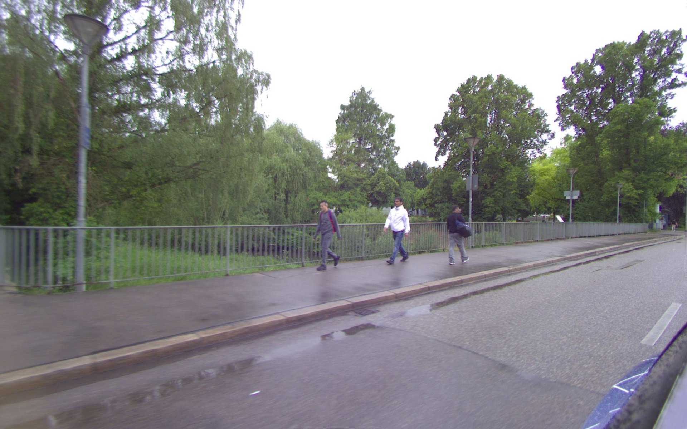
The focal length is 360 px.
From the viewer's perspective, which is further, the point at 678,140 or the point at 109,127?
the point at 678,140

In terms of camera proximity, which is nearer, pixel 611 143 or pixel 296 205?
pixel 611 143

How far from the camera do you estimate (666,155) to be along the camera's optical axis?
39.9 meters

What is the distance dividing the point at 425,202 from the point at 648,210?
27.2 meters

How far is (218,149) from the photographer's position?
1831 centimetres

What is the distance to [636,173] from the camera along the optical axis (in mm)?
36927

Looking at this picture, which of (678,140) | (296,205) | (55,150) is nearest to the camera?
(55,150)

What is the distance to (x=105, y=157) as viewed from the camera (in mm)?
18227

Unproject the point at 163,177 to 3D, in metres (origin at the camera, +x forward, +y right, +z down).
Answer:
(18.93, -9.33, -1.68)

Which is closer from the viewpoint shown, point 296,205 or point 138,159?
point 138,159

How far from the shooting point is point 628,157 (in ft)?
128

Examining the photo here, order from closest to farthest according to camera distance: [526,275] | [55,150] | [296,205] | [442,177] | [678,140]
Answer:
[526,275] < [55,150] < [678,140] < [442,177] < [296,205]

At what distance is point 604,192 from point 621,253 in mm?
34012

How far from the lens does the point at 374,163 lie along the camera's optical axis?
253ft

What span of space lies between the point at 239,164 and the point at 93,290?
10.1 meters

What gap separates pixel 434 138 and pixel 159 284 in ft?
136

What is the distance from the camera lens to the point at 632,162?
4053 cm

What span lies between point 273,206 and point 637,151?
45883 mm

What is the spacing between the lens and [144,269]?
2720 cm

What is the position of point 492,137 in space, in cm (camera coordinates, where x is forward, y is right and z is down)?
(4399, 1905, -868)

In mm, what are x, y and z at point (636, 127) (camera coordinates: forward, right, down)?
(40513, 33897, -9056)

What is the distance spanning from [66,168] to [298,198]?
142 feet

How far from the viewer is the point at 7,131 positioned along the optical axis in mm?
16877
